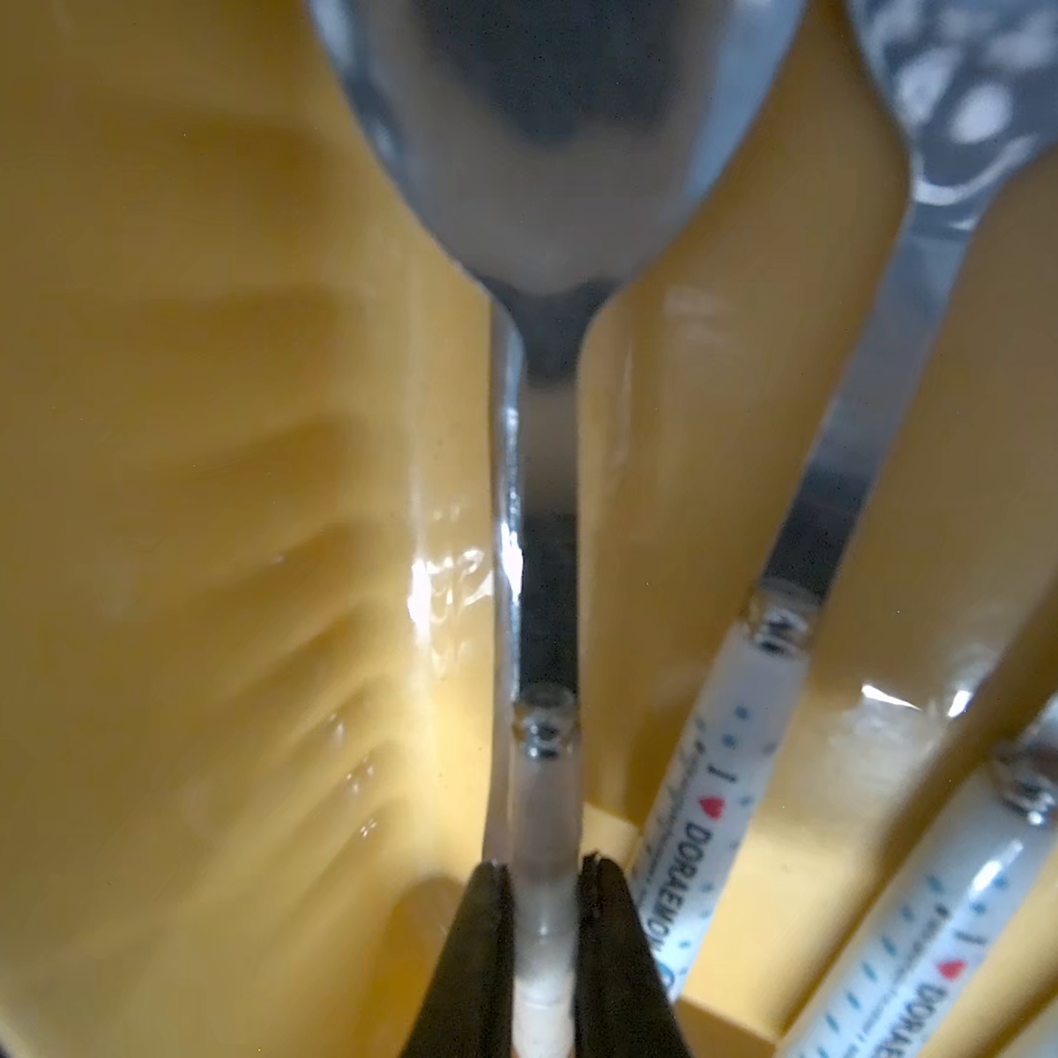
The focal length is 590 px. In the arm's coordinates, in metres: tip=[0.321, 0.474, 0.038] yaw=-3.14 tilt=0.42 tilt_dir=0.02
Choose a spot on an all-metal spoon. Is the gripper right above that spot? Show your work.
All-metal spoon: at (995, 75)
Spot straight below the gripper: (541, 883)
Error right in the picture ~ 0.034 m
Error up in the picture ~ 0.098 m
Picture right, in the arm's axes = (cos(yaw), sin(yaw)) = (cos(-3.14), sin(-3.14)) = (-1.000, -0.002)
Picture up, in the arm's axes = (-sin(yaw), cos(yaw)) = (0.002, -1.000)
Move = error right * picture right + error up * picture up = 0.034 * (-1.000, -0.002) + 0.098 * (0.002, -1.000) = (-0.034, -0.098) m
Target = tip + move = (0.321, 0.474) + (-0.034, -0.098) = (0.287, 0.376) m
Length of the move = sqrt((-0.034)**2 + (-0.098)**2) = 0.104 m
Lined up (within 0.02 m)? 0.104 >= 0.02, so no
